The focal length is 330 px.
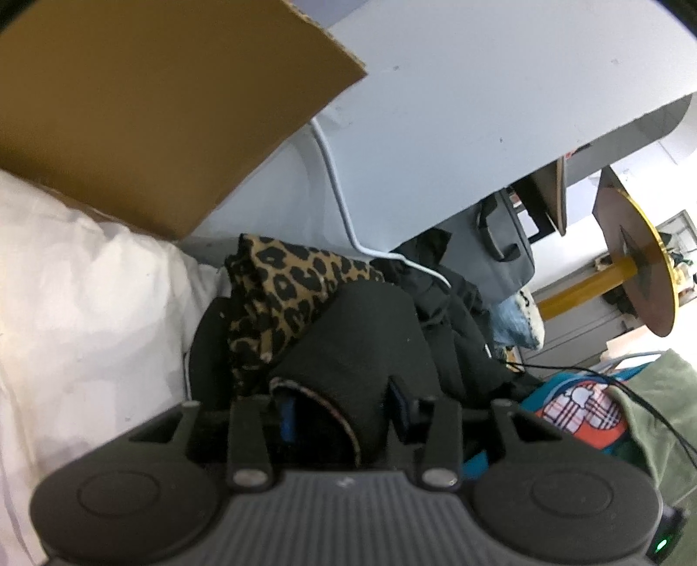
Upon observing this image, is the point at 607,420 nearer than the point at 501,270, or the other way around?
the point at 607,420

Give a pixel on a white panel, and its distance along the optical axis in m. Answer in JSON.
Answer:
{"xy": [457, 109], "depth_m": 0.200}

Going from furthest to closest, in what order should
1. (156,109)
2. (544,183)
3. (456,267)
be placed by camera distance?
(456,267)
(544,183)
(156,109)

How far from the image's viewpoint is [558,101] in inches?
7.42

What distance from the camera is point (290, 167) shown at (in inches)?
9.16

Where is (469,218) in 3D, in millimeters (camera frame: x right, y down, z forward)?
(224, -158, 544)

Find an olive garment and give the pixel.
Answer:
(661, 404)

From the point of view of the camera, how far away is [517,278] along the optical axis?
642 mm

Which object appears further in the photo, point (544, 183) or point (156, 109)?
point (544, 183)

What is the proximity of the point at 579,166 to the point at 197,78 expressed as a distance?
10.886 ft

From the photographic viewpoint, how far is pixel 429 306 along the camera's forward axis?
0.403 metres

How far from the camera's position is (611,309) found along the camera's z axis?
1.787 m

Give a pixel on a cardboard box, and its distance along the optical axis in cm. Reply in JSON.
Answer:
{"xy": [153, 100], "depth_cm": 13.3}

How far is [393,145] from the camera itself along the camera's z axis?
229mm

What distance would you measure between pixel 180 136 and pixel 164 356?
139mm

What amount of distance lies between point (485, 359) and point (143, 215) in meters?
0.443

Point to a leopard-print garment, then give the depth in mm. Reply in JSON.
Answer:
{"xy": [287, 291], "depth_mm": 205}

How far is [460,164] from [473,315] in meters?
0.405

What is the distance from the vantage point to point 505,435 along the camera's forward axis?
0.070 metres

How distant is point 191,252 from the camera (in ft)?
0.849

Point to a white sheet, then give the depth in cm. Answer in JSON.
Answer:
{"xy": [77, 313], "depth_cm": 13.9}

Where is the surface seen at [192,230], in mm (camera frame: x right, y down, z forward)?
(-129, -62, 243)

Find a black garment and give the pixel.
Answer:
(360, 345)
